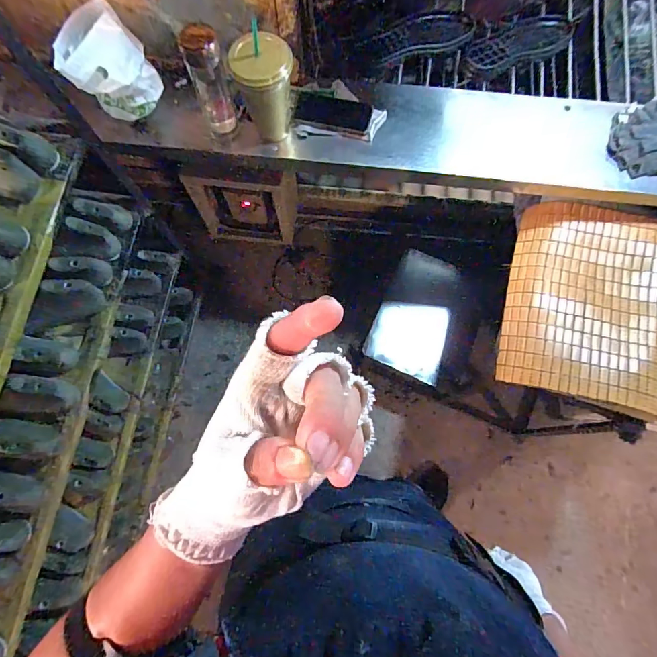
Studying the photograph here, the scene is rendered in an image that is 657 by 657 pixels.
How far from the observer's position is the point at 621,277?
89.5 centimetres

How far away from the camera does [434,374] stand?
121.9cm

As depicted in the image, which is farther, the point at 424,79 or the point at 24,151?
the point at 424,79

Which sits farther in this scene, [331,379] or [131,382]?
[131,382]

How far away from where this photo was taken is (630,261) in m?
0.901

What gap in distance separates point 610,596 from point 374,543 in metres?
1.316

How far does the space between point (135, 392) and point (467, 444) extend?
3.426ft

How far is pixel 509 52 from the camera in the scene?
3.128 feet

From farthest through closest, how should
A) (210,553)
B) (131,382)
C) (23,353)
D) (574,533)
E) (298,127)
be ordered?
(574,533)
(131,382)
(298,127)
(23,353)
(210,553)

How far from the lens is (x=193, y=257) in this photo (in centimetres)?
111.8

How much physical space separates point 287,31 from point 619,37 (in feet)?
2.911

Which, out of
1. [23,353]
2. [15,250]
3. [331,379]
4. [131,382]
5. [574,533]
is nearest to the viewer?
[331,379]

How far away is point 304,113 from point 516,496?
1258 mm

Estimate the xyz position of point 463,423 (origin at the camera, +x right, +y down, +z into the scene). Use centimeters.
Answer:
(46.0, 32.5, 138.4)

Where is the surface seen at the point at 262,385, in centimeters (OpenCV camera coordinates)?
(-3.7, 3.2, 22.7)

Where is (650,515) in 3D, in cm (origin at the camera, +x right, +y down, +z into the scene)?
(100.9, 58.9, 126.6)

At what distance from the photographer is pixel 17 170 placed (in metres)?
0.660

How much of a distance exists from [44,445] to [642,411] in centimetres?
114.9

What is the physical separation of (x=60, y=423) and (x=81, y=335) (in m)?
0.179

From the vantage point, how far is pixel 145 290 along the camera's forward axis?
1.058 m

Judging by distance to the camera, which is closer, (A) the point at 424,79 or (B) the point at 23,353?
(B) the point at 23,353

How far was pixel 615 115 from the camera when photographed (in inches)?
34.37

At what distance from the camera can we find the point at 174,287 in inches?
43.97
